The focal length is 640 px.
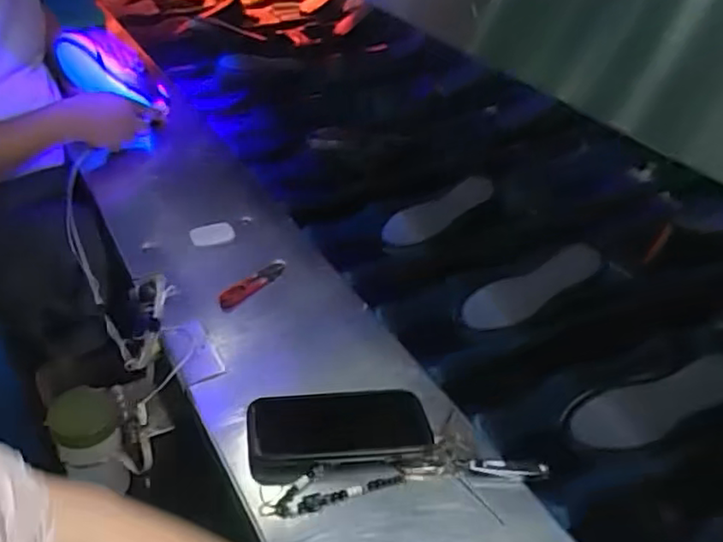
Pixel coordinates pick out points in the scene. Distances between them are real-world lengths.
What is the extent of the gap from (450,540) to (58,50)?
0.918m

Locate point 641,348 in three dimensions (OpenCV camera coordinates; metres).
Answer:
(0.324, 0.093, 0.831)

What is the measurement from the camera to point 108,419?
0.658 m

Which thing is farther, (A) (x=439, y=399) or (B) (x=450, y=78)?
(B) (x=450, y=78)

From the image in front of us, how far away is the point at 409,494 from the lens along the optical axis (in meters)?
0.575

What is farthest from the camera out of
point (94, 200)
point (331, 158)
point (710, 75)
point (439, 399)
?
point (331, 158)

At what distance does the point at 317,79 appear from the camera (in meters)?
1.326

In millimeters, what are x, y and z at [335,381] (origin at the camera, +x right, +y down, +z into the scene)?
(-29, 113, 659)

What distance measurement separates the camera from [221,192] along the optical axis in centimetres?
93.1

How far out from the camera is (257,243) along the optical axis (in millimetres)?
831

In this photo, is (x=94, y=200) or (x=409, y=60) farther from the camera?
(x=409, y=60)

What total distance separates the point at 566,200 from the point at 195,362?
71.3cm

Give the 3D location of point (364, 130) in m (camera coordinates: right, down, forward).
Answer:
(0.000, -0.225, 1.050)

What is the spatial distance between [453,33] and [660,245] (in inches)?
26.19

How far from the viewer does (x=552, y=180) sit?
1.145 m

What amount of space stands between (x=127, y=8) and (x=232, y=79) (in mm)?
607

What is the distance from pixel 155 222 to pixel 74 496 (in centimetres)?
58.8

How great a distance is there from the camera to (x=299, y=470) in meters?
0.567

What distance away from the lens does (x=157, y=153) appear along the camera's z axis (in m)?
1.009

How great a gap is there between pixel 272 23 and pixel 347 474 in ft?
4.300

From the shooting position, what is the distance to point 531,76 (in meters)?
1.357

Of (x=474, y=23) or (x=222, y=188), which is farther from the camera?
(x=474, y=23)

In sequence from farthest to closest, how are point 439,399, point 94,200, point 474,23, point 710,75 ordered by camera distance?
1. point 474,23
2. point 94,200
3. point 710,75
4. point 439,399
